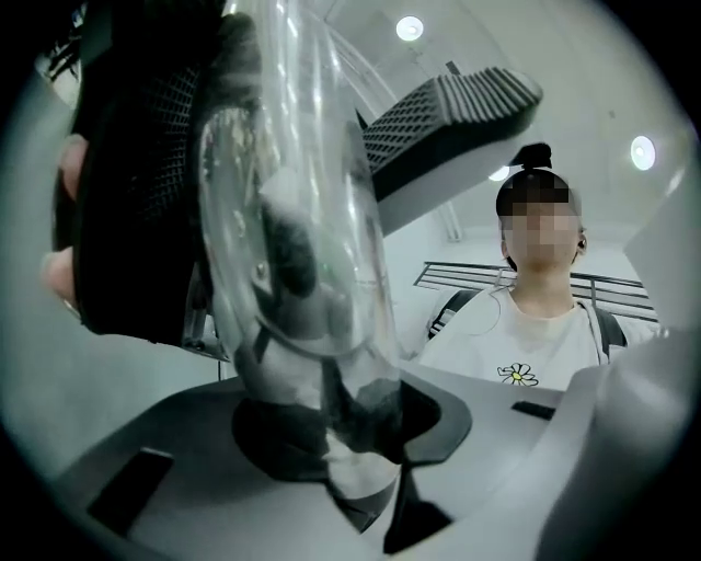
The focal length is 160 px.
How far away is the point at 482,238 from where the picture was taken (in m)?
3.330

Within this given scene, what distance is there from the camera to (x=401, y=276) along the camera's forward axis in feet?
11.272

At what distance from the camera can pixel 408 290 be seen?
349.3 cm

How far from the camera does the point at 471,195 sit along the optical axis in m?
3.122

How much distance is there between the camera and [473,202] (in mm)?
3170

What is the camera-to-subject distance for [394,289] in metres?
3.381

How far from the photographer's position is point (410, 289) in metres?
3.481

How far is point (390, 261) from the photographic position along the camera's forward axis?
328.5 centimetres
